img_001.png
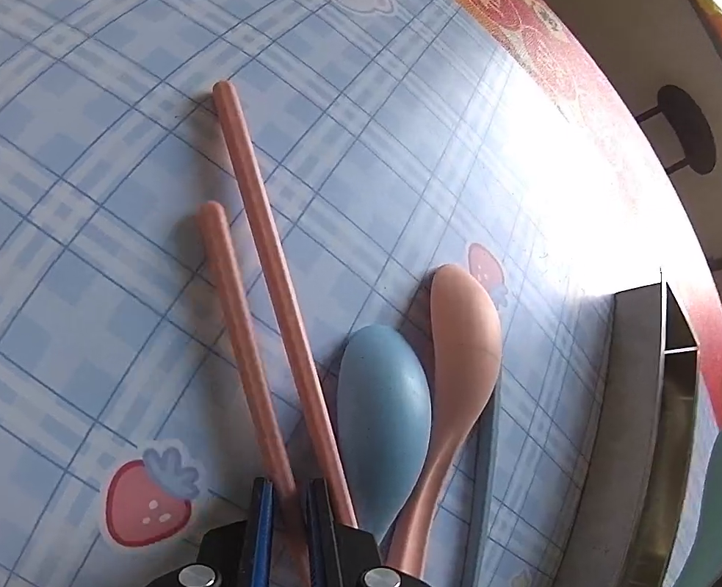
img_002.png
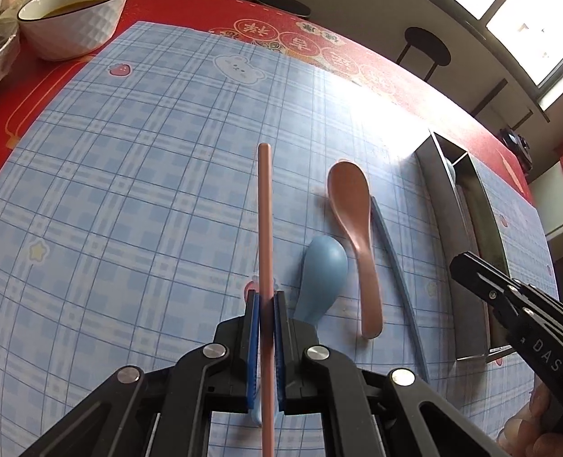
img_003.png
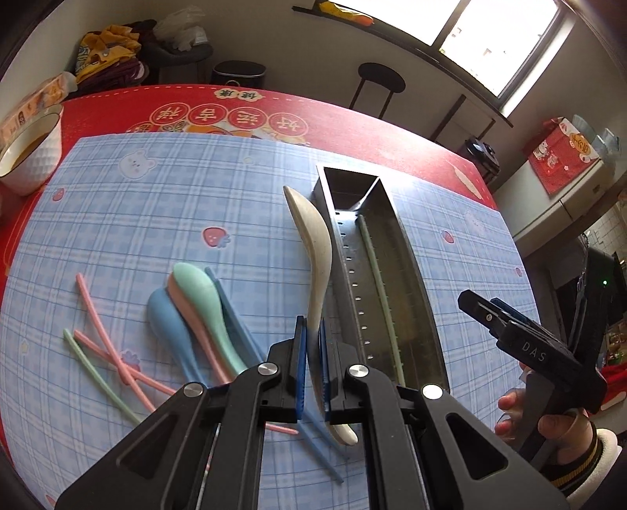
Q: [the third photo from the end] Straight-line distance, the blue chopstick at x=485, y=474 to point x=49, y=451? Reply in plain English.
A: In the real scene, the blue chopstick at x=485, y=474 and point x=49, y=451 are separated by 155 millimetres, point to point.
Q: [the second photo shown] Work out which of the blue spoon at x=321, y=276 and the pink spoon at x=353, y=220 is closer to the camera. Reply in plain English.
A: Of the blue spoon at x=321, y=276 and the pink spoon at x=353, y=220, the shallower in depth is the blue spoon.
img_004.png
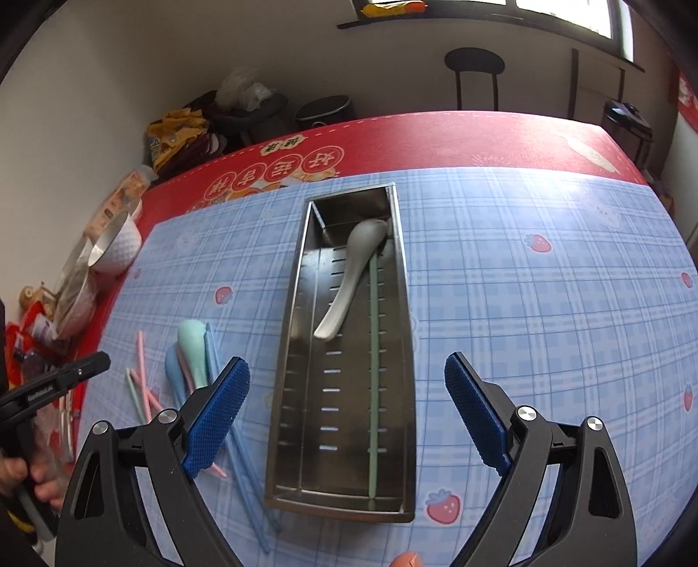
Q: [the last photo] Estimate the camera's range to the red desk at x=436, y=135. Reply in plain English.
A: Seen from the camera, the red desk at x=436, y=135 lies at a depth of 358 millimetres.
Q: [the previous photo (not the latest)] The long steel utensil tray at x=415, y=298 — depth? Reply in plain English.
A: Measured from the camera, the long steel utensil tray at x=415, y=298 is 241 millimetres away.
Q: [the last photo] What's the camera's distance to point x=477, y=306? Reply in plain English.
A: The distance between the camera and point x=477, y=306 comes out to 207 millimetres.
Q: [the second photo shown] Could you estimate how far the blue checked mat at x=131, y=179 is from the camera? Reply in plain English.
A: The blue checked mat at x=131, y=179 is at a depth of 183 millimetres.
